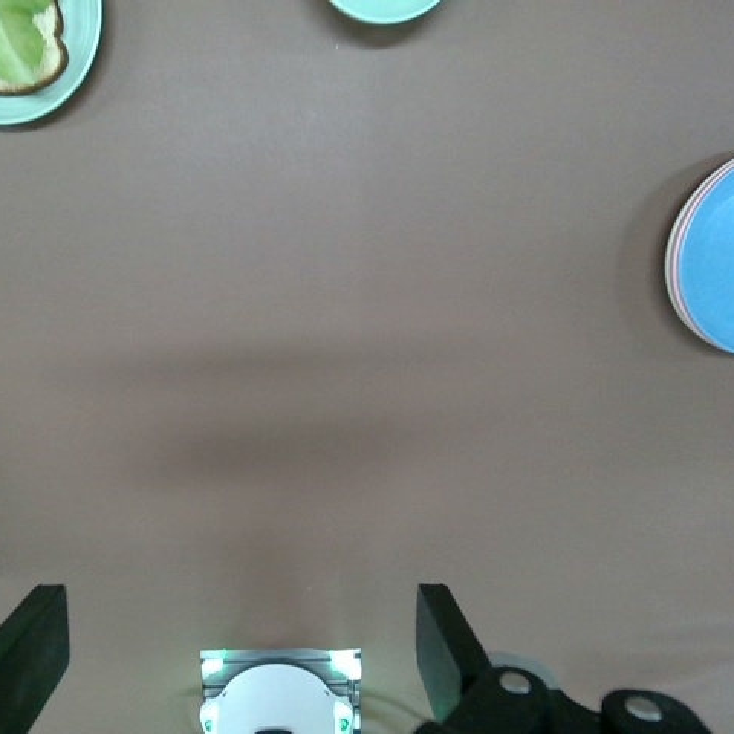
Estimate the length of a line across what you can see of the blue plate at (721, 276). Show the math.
True size ≈ 17.0 cm
Edge pixels: (721, 170), (721, 347)
Size in the image = 347 − 170 = 177 px
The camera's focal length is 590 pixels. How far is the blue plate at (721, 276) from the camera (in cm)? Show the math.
Depth = focal length × true size ÷ size in the image = 590 × 17.0 ÷ 177 = 56.7 cm
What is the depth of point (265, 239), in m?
0.577
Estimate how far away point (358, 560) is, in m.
0.675
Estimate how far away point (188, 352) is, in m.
0.608
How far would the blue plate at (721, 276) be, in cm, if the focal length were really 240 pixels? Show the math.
Depth = focal length × true size ÷ size in the image = 240 × 17.0 ÷ 177 = 23.1 cm
